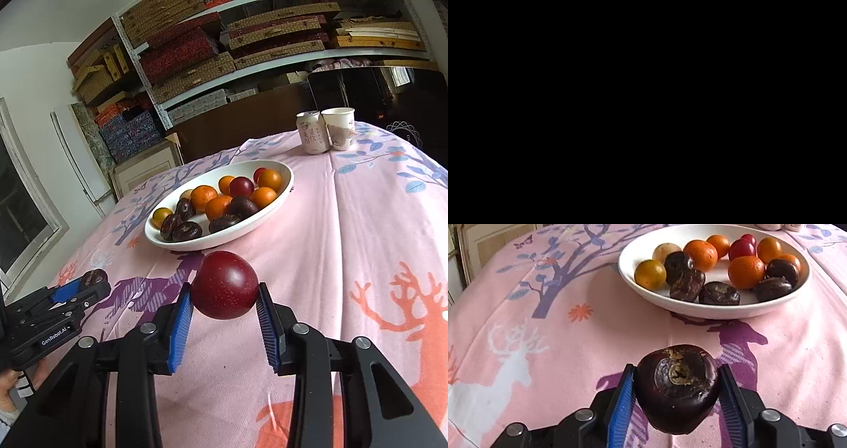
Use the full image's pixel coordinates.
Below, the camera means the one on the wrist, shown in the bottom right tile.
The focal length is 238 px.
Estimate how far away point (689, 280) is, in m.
0.234
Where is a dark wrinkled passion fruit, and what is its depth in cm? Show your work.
Location: (677, 388)
Edges: (634, 392), (719, 387)
Size in the image = sqrt((719 - 634)^2 + (392 - 387)^2) = 85 px
True size: about 4.0 cm
Depth = focal length * true size / size in the image = 238 * 4.0 / 85 = 11.2 cm
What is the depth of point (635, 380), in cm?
11.0
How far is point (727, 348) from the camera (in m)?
0.219
